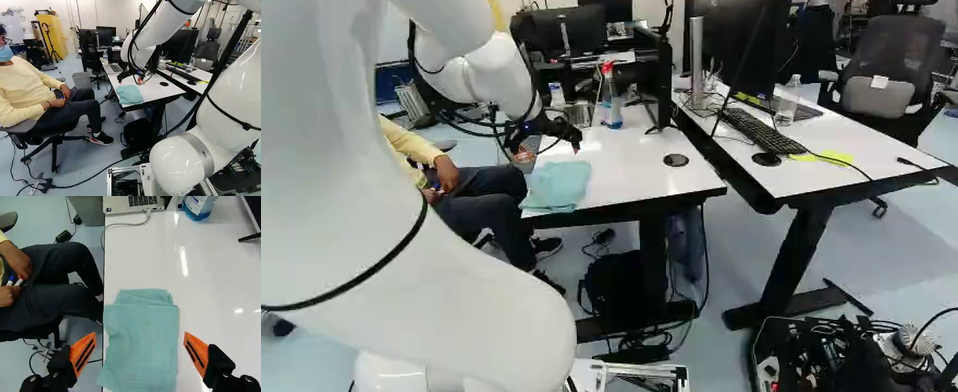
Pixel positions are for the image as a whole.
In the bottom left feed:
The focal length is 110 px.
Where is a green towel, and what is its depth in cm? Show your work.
Position in the image: (142, 345)
Edges: (108, 344), (177, 351)
Apparent size = √((177 − 108)² + (351 − 344)²) = 69 px
Actual size ≈ 16.8 cm
Distance = focal length × actual size / apparent size = 110 × 16.8 / 69 = 26.8 cm
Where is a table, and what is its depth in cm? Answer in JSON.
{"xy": [221, 293], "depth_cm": 31.2}
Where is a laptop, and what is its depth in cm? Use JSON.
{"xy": [131, 202], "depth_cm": 39.4}
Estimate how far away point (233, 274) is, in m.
0.33
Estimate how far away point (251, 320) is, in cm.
29.1
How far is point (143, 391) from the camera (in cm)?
24.2
